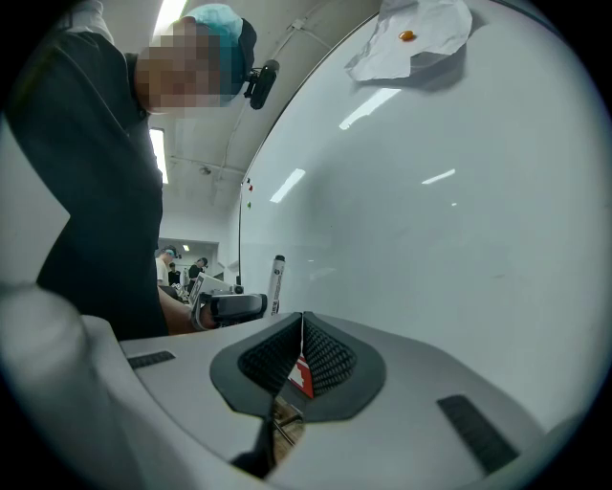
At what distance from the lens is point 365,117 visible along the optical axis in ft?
0.572

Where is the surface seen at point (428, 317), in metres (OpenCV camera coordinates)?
(0.124, 0.074, 0.110)

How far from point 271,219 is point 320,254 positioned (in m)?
0.238

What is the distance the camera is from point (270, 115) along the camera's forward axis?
1470mm

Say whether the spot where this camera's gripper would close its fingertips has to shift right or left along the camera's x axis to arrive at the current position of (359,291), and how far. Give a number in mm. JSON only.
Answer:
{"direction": "right", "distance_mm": 78}

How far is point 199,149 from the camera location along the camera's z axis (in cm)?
171.5

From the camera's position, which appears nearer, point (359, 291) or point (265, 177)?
point (359, 291)

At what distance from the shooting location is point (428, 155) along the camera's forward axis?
11.4cm

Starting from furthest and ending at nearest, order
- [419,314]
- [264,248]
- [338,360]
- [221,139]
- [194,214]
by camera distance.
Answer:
[194,214], [221,139], [264,248], [419,314], [338,360]

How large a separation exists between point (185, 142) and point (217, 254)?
8.530 feet

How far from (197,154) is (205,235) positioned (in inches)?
79.16

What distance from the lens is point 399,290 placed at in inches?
5.51

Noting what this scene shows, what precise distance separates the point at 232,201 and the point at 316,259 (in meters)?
3.620

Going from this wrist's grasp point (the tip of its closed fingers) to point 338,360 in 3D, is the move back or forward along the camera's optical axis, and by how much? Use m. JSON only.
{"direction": "back", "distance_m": 0.043}

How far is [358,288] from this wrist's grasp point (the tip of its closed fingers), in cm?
10.9

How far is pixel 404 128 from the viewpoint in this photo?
131 millimetres

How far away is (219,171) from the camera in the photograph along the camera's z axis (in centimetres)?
223.0

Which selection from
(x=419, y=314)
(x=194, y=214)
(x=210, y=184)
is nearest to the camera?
(x=419, y=314)

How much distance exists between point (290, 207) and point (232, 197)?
135.96 inches

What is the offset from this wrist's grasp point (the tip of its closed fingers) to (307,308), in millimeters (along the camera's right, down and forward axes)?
(10, 73, 160)

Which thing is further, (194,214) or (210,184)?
(194,214)

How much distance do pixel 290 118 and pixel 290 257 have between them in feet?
1.464

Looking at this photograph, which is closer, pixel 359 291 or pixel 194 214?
pixel 359 291

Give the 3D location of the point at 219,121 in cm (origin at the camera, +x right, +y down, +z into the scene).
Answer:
(-113.9, -162.0, 139.4)

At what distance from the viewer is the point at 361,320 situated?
6.81 inches

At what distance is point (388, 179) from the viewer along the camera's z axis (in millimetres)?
155

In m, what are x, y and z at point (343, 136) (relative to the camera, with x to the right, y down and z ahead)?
(0.065, -0.185, 0.211)
